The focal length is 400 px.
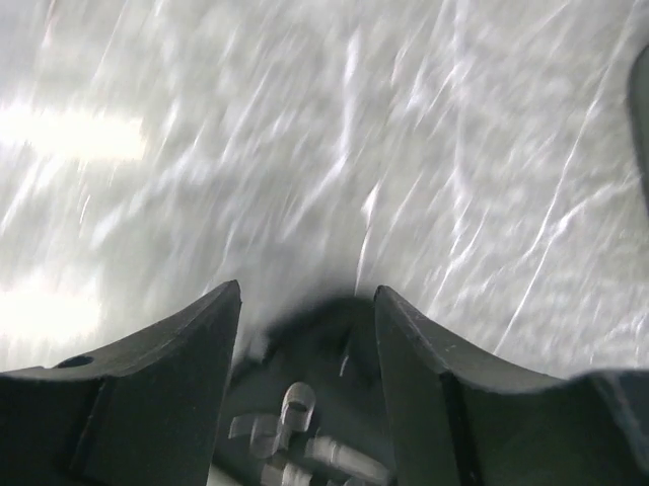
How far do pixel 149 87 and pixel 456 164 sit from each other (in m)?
0.247

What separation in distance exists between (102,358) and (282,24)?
0.260 metres

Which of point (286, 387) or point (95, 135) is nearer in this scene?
point (95, 135)

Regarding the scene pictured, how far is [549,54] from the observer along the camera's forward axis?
0.365 m

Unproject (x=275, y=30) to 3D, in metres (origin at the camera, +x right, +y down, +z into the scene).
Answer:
(-0.033, -0.146, 0.268)

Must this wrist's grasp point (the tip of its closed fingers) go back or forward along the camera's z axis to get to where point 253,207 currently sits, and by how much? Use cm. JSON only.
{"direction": "forward", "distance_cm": 13.4}

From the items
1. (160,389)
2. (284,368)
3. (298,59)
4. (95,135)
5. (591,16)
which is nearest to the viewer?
(160,389)

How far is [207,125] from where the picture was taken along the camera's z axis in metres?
0.262

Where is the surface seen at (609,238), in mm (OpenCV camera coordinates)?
(326, -8, 446)

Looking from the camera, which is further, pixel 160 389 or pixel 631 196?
pixel 631 196

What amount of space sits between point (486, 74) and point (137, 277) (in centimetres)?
32.4

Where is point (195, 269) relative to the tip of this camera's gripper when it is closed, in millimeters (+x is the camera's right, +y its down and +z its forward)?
(-83, -1, 126)

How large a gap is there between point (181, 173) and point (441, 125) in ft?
0.699

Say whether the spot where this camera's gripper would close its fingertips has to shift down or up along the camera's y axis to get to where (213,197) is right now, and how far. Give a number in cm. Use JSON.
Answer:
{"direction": "up", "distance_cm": 5.0}

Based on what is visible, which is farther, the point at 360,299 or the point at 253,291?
the point at 360,299

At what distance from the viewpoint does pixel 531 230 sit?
1.296 feet

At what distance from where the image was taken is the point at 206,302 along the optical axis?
0.384 ft

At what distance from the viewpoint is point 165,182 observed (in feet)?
0.848

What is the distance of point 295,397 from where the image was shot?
1.057 ft

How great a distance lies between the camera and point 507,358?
0.414m

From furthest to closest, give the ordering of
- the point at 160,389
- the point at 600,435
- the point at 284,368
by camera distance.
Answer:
the point at 284,368 > the point at 160,389 > the point at 600,435

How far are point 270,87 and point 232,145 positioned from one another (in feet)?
0.157

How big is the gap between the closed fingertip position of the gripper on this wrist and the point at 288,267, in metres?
0.153

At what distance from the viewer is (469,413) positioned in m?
0.054

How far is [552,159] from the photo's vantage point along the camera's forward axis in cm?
38.9

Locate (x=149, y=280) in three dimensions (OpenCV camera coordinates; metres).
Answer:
(-0.116, 0.024, 0.265)

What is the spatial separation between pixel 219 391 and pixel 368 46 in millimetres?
269
